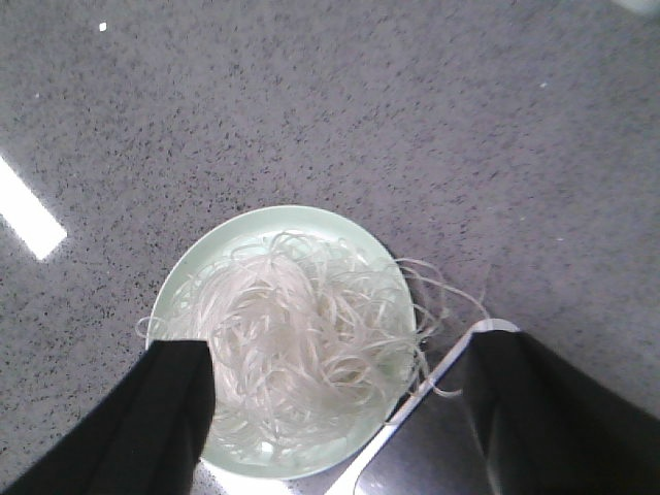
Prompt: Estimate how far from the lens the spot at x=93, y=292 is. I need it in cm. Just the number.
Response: 38.7

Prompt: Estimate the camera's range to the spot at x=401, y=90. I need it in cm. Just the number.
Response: 42.3

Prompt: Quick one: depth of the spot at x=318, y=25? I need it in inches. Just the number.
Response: 18.0

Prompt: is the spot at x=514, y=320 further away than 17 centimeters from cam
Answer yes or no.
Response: Yes.

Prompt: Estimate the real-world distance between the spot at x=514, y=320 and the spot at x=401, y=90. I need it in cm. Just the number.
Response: 20.5

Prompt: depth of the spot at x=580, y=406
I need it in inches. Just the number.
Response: 3.2

